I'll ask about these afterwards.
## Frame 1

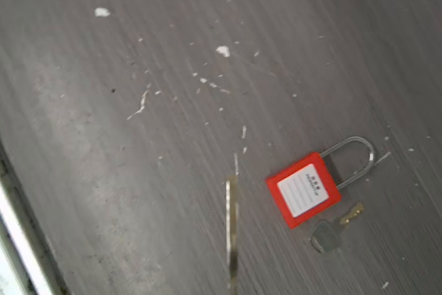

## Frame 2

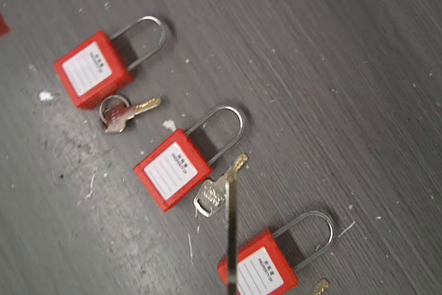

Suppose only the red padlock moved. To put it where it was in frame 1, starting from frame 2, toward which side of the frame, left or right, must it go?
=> Right
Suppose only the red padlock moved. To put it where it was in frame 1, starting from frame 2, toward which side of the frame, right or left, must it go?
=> Right
